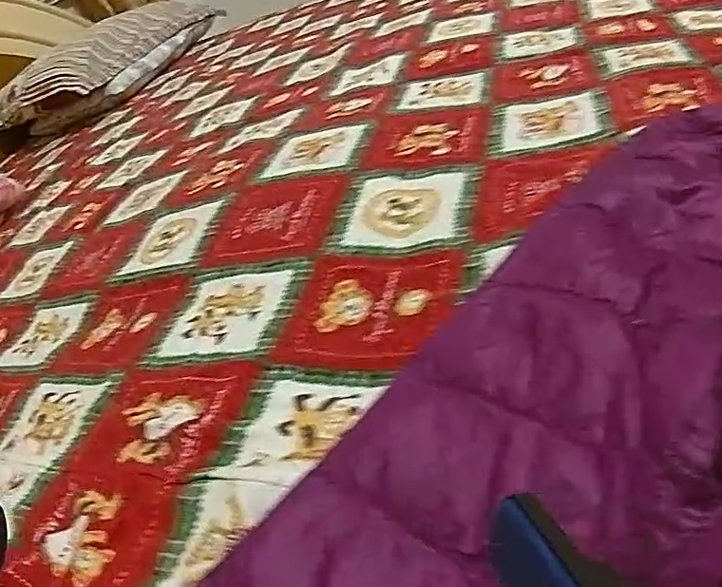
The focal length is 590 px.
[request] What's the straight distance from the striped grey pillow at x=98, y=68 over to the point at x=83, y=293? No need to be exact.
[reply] The vector from the striped grey pillow at x=98, y=68 to the point at x=83, y=293 has a length of 78 centimetres.
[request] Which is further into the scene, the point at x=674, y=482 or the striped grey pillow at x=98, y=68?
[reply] Comparing the striped grey pillow at x=98, y=68 and the point at x=674, y=482, the more distant object is the striped grey pillow at x=98, y=68.
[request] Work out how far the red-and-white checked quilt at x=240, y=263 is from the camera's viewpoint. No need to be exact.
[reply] The z-distance from the camera to the red-and-white checked quilt at x=240, y=263 is 39 centimetres.
